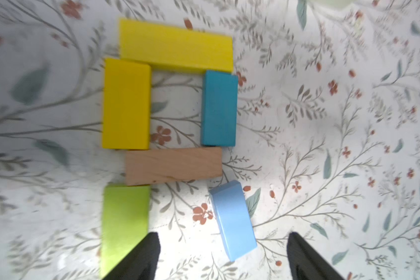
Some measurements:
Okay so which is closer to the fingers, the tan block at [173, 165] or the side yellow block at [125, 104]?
the tan block
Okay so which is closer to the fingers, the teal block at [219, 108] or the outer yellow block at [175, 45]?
the teal block
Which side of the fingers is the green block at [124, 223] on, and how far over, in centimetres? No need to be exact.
7 centimeters left
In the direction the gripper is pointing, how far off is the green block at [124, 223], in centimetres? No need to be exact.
2 centimeters
